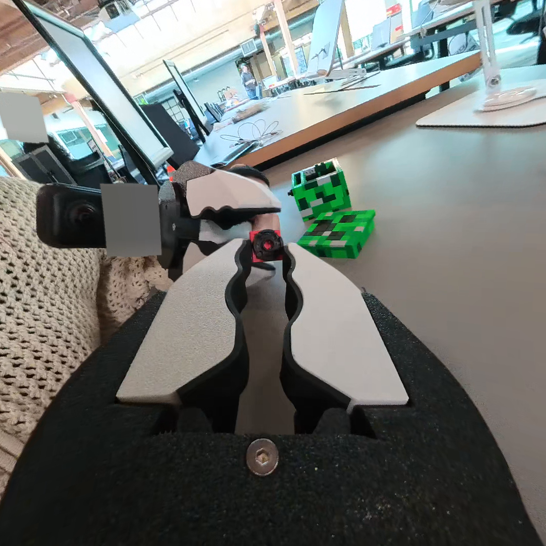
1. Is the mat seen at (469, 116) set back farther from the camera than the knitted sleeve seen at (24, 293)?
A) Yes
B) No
A
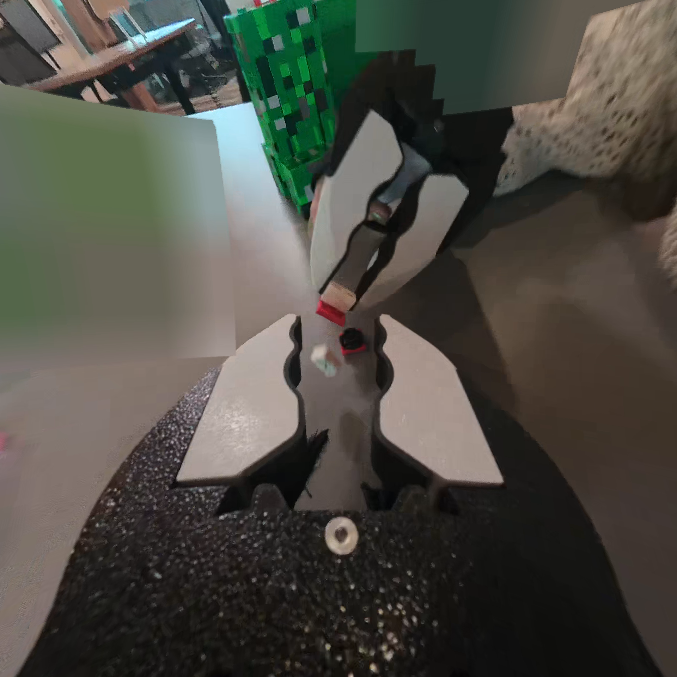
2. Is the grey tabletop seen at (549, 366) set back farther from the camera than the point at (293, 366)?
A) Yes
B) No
A
